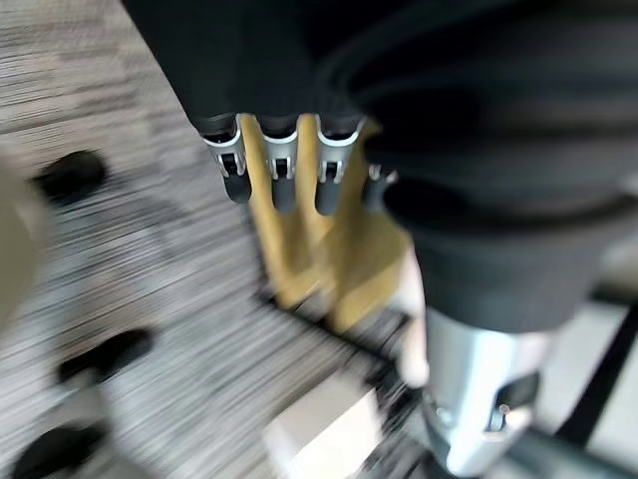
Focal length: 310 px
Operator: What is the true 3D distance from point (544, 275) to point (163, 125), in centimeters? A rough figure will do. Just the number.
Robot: 67
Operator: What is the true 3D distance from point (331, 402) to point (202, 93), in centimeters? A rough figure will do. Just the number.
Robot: 94
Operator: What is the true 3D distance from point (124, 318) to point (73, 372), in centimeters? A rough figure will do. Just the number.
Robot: 12
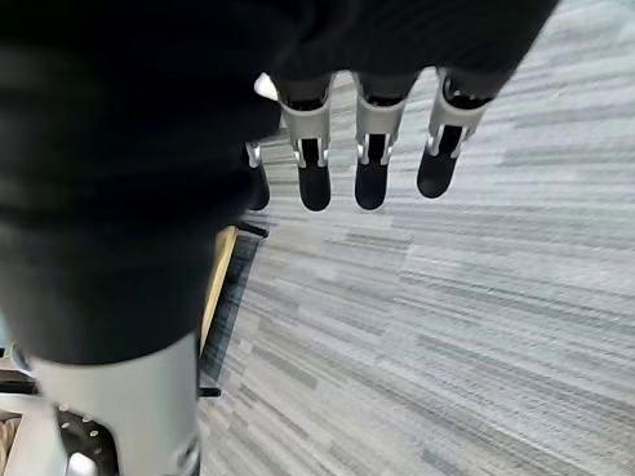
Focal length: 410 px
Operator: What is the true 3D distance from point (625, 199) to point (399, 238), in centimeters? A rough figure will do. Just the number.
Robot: 37
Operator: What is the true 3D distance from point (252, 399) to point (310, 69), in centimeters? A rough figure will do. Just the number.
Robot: 110
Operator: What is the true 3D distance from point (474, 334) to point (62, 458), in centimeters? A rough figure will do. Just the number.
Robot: 120
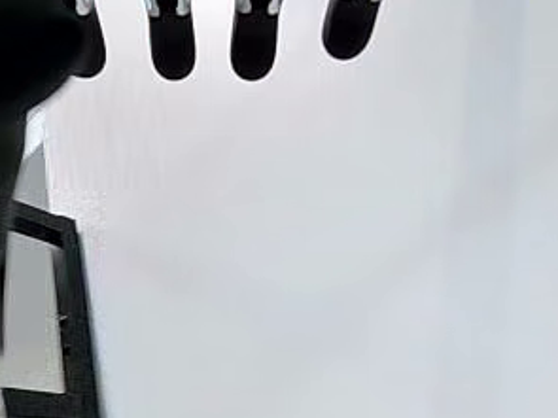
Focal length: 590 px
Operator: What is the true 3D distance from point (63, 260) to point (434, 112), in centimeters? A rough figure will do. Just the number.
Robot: 41
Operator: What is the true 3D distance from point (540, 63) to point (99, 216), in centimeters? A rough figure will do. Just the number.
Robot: 45
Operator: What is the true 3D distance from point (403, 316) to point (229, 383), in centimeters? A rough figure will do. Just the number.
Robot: 15
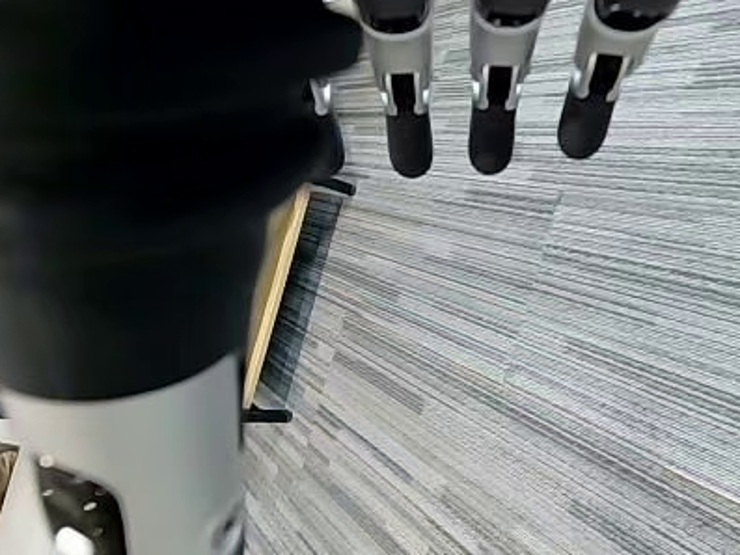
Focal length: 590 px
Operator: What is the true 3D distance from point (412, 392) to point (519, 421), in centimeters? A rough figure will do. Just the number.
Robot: 22
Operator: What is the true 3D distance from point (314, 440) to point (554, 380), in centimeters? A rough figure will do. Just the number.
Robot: 58
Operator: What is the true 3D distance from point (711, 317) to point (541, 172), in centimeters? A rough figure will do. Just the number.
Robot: 33
